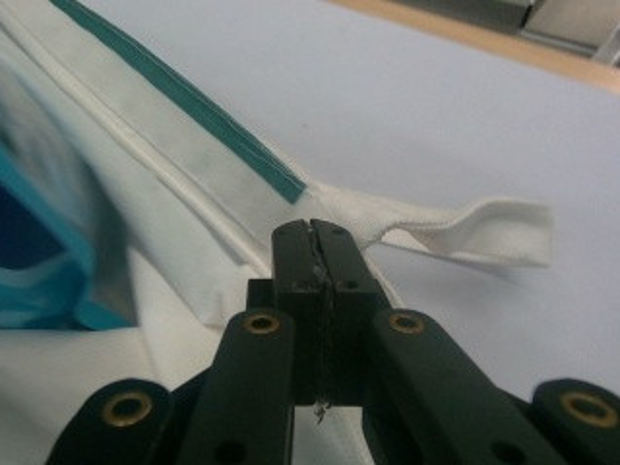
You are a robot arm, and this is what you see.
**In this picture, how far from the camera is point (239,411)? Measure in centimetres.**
approximately 5.3 centimetres

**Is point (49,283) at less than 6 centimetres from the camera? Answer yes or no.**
no

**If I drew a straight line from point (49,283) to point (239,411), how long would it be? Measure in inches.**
approximately 3.7 inches

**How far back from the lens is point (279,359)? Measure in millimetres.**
approximately 63 millimetres

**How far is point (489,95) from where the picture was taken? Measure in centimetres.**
approximately 27.1 centimetres

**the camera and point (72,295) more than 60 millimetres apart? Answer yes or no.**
yes

